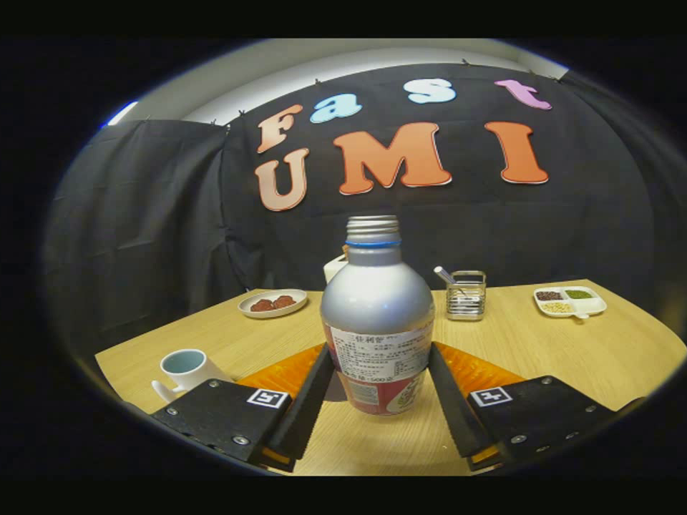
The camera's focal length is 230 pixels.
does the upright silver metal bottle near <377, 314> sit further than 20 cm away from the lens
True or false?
false
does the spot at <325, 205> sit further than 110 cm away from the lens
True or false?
false
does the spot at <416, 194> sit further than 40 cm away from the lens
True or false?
true
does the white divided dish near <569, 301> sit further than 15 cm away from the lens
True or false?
true
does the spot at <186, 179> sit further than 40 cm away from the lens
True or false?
true
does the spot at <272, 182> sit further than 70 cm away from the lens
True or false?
true
